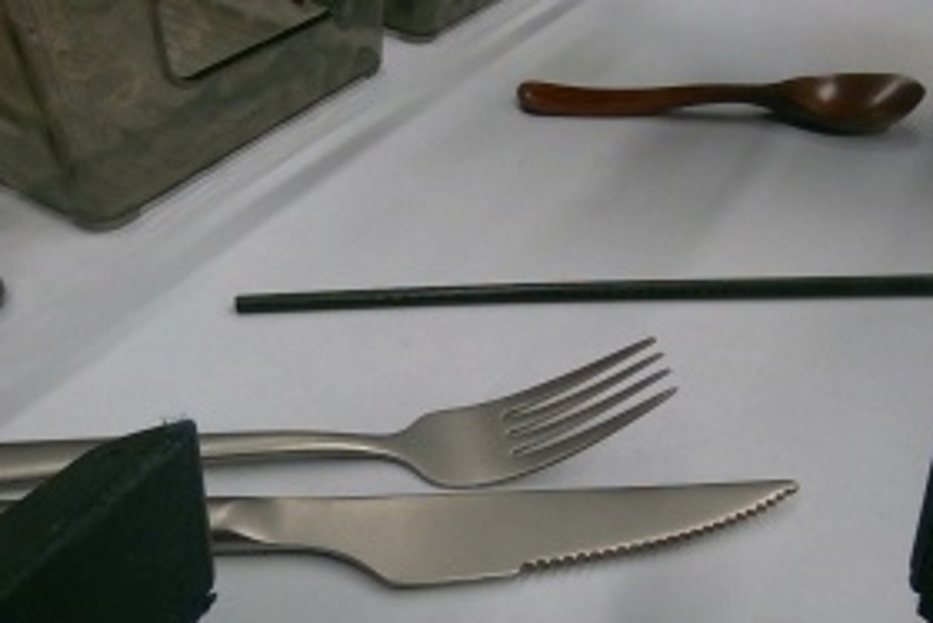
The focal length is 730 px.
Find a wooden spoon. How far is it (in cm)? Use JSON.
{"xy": [851, 101], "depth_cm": 30.4}
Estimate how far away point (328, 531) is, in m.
0.152
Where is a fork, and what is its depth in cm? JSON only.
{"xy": [478, 444], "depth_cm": 17.3}
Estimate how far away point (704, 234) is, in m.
0.249
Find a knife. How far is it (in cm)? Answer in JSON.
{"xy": [424, 541], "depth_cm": 15.3}
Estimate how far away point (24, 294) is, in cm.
19.0
